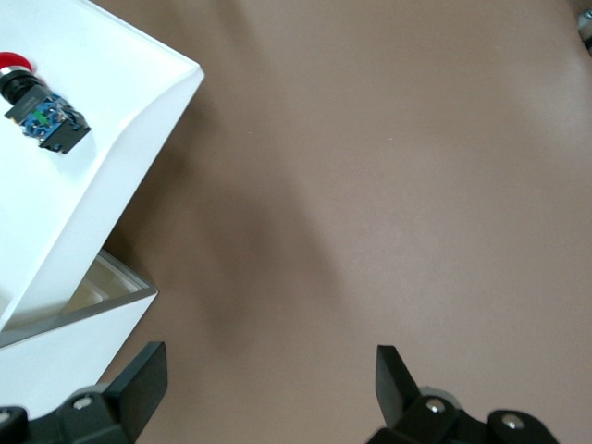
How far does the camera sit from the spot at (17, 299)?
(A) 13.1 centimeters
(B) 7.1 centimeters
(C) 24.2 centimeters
(C) 24.2 centimeters
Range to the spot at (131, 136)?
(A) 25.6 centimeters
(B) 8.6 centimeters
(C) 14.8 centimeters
(A) 25.6 centimeters
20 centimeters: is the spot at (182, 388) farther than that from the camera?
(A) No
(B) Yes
(B) Yes
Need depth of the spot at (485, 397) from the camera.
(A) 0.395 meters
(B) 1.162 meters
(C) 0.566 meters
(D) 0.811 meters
(A) 0.395 meters
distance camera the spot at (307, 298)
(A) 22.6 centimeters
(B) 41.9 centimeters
(B) 41.9 centimeters
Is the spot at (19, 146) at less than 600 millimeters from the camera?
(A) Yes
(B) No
(A) Yes
